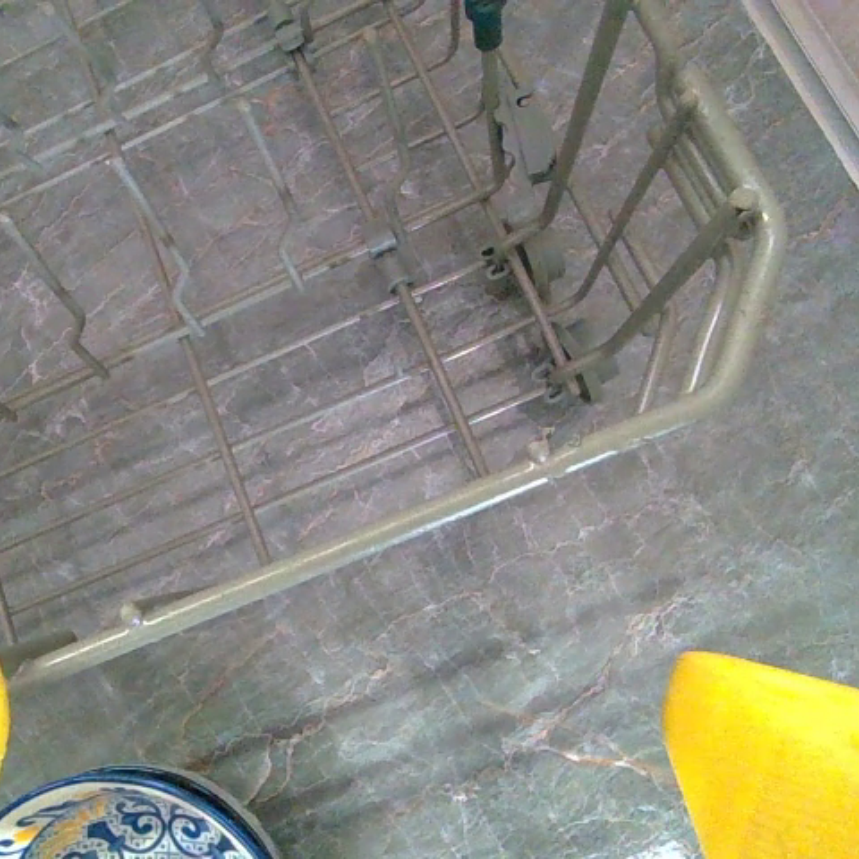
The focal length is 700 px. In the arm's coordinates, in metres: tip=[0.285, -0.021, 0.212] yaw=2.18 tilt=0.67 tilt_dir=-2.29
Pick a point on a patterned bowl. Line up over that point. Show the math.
Patterned bowl: pixel (113, 813)
Spot straight below the gripper: (427, 603)
Error right in the image ~ -0.117 m
Error up in the image ~ -0.075 m
Image right, in the arm's axes = (cos(yaw), sin(yaw)) = (cos(2.18), sin(2.18)) = (-0.572, 0.820)
Image up, in the arm's axes = (-sin(yaw), cos(yaw)) = (-0.820, -0.572)
Move = error right * image right + error up * image up = -0.117 * (-0.572, 0.820) + (-0.075) * (-0.820, -0.572) = (0.128, -0.053) m
Goal = tip + move = (0.285, -0.021) + (0.128, -0.053) = (0.413, -0.074) m
Length of the move = sqrt(0.128**2 + (-0.053)**2) = 0.139 m
Already lined up (within 0.02 m)? 0.139 >= 0.02, so no
